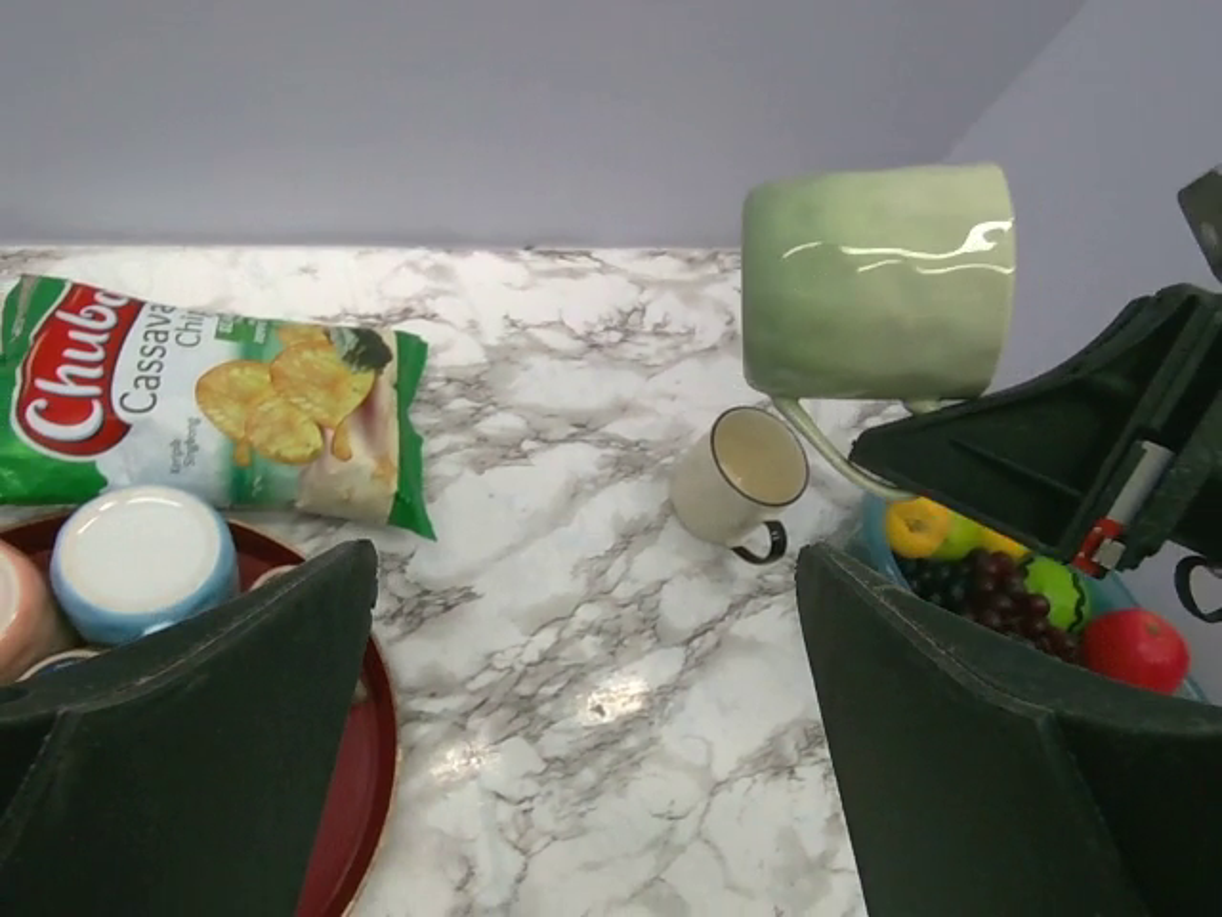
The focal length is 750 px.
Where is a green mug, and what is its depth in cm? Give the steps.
Location: (875, 272)
Edges: (743, 331), (1007, 331)
Span in the image = 1007 - 743 = 264 px
True span ≈ 8.7 cm
Distance from the camera = focal length × true span / span in the image = 750 × 8.7 / 264 = 24.7 cm
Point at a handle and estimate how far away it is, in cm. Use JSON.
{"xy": [778, 539], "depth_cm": 57.2}
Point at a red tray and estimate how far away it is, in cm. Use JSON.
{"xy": [367, 763], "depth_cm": 45.7}
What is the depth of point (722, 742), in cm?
55.7
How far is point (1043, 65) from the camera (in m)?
0.73
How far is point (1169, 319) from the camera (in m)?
0.24
